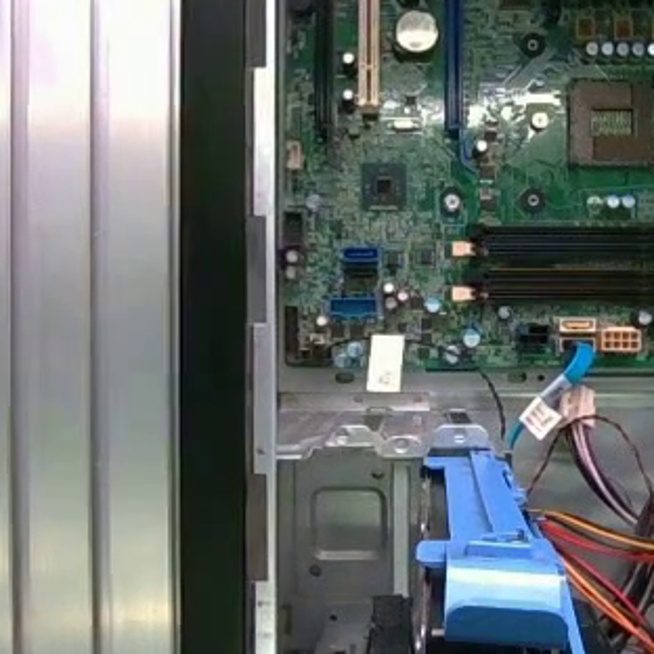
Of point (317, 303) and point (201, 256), point (317, 303) is lower.
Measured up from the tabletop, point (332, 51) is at 0.020m.
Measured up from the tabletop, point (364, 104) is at 0.029m.
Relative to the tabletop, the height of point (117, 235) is 0.000m.
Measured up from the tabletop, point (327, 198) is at 0.016m.
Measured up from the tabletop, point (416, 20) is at 0.020m.
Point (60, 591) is 0.000m above the tabletop.
